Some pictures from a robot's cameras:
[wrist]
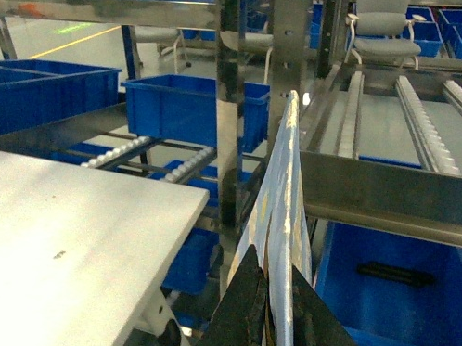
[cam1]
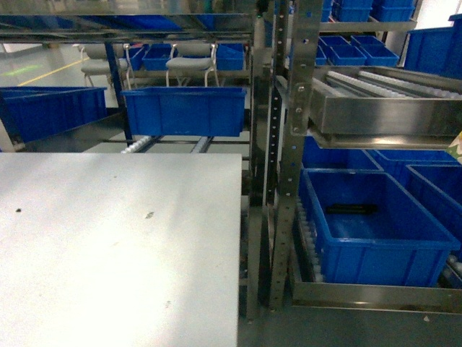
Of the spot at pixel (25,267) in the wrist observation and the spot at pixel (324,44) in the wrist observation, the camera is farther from the spot at pixel (324,44) in the wrist observation.
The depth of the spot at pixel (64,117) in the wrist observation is 49.7 inches.
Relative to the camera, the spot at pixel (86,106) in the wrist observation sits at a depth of 53.7 inches.
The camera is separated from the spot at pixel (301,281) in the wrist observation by 3.2 inches.
